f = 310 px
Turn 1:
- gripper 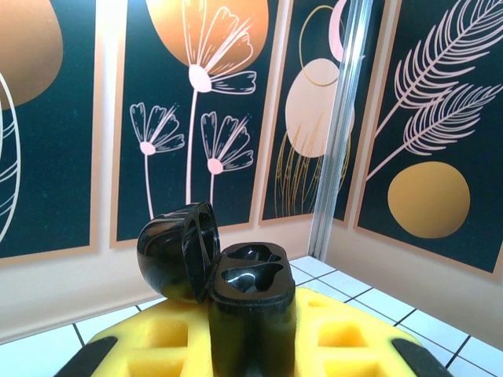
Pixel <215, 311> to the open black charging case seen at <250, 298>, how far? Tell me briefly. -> About 9 mm, straight-line.
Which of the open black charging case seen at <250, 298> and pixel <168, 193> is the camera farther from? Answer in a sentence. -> Pixel <168, 193> sits farther back.
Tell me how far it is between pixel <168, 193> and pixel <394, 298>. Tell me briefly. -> Approximately 545 mm.
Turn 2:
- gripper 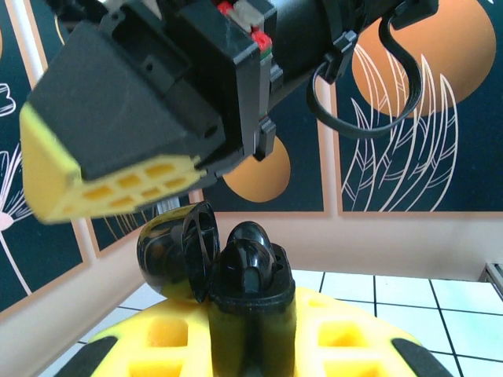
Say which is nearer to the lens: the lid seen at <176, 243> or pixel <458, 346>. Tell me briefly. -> Should be the lid seen at <176, 243>.
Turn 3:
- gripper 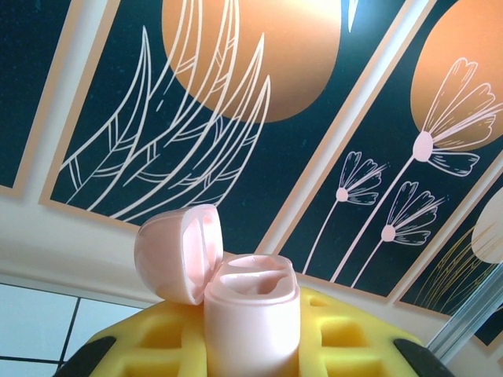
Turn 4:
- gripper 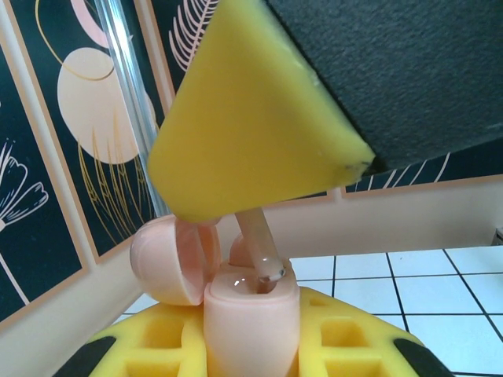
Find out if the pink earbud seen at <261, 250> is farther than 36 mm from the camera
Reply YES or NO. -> YES
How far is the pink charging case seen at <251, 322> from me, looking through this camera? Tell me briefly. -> Approximately 58 mm.
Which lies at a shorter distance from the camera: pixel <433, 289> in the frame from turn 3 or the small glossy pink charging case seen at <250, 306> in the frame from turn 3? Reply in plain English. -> The small glossy pink charging case seen at <250, 306> in the frame from turn 3, it seems.
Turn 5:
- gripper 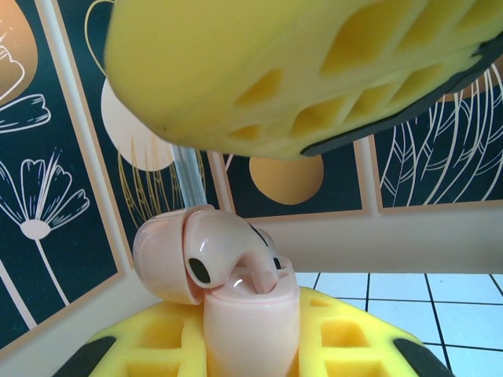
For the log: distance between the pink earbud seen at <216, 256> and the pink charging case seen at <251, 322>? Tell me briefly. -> ~14 mm
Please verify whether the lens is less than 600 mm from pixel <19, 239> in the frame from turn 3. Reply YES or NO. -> YES
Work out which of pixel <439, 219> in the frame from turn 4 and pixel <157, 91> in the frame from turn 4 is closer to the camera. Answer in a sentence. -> Pixel <439, 219> in the frame from turn 4 is closer to the camera.
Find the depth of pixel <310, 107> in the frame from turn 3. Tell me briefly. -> Looks like 439 mm.
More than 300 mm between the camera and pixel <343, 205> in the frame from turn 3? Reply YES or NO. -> YES
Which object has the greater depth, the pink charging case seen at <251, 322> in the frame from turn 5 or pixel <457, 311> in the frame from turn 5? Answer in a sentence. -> Pixel <457, 311> in the frame from turn 5 is deeper.
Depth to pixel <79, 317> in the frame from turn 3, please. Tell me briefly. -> Looks like 401 mm.
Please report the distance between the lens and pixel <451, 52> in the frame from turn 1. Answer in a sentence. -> That's 665 mm.
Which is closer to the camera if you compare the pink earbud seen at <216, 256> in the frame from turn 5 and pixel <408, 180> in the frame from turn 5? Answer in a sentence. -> The pink earbud seen at <216, 256> in the frame from turn 5 is nearer.
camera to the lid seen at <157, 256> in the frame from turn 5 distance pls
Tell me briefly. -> 64 mm.
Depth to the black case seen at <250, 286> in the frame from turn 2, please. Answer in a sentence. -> The camera is 64 mm from the black case seen at <250, 286> in the frame from turn 2.
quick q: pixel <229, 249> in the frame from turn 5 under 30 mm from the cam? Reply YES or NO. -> NO
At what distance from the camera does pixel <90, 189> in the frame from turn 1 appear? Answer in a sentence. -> It's about 491 mm away.
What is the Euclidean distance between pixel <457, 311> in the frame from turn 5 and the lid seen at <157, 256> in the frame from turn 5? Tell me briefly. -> Approximately 551 mm.
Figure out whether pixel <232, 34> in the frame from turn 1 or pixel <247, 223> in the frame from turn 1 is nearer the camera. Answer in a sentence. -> That would be pixel <232, 34> in the frame from turn 1.
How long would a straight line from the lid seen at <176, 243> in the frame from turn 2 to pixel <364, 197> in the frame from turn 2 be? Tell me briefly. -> Roughly 659 mm in a straight line.
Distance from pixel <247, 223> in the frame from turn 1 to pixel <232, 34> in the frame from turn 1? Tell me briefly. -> Best guess: 406 mm.
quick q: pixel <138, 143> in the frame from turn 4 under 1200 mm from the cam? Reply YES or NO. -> YES
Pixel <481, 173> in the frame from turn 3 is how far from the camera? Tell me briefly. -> Somewhere near 586 mm.
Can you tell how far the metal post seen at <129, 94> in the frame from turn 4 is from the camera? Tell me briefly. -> About 738 mm from the camera.
